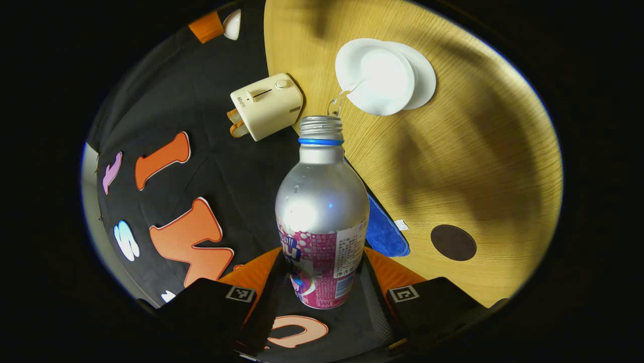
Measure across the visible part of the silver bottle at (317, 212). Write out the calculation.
Physical size ≈ 5.5 cm
Endpoints: (277, 219), (368, 204)
Apparent size = sqrt((368 - 277)^2 + (219 - 204)^2) = 92 px
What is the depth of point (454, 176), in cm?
13.0
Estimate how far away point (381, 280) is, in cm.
8.0
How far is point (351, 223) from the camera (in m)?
0.085
